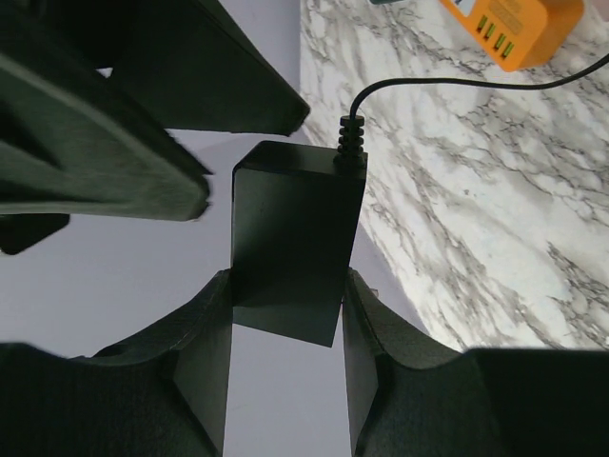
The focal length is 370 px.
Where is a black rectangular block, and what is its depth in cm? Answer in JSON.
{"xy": [294, 239], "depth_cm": 12.8}
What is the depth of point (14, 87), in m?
0.076
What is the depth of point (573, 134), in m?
0.277
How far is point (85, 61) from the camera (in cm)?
8.1
